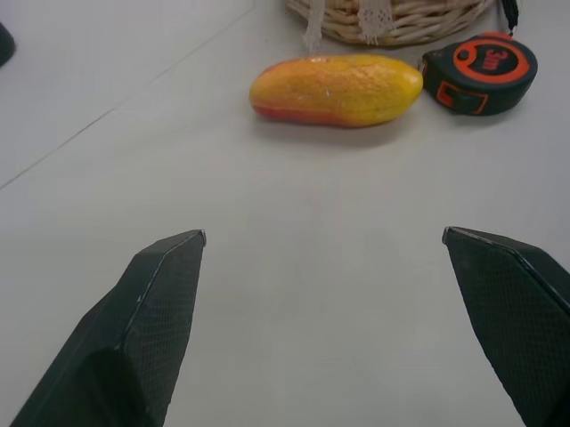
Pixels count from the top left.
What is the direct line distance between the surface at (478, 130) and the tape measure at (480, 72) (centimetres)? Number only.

3.7

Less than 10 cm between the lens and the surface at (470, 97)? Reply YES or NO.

NO.

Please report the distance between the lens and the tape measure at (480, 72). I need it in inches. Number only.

8.9

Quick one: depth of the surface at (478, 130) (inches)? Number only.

9.2

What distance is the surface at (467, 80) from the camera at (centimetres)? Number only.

22.5

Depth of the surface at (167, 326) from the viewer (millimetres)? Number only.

72

